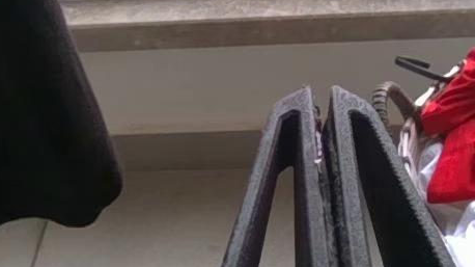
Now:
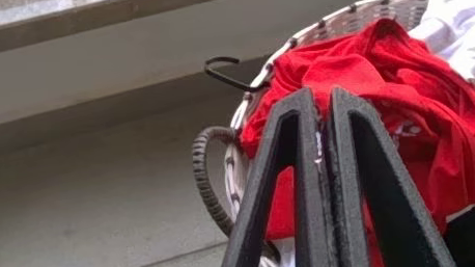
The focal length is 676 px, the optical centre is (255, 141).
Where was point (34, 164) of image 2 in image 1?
[198, 182]
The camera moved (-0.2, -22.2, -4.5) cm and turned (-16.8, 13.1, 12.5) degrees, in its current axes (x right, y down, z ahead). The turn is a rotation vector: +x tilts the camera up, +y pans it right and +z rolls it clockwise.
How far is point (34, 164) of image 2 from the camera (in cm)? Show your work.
In image 1: (198, 182)
Lens distortion: small
Without the rotation = (198, 182) rotated by (16.8, -13.1, -12.5) degrees = (22, 9)
Shift in y = 9 − 164 = -155 px
Pixels from centre = 9 − 141 = -132 px
Depth = (focal length × move down − pixels from centre × move ahead) / shift = (676 × (-22.2) − (-132) × (-4.5)) / (-155) = (-15007.2 − 594) / (-155) = -15601.2 / (-155) = 100.7 cm
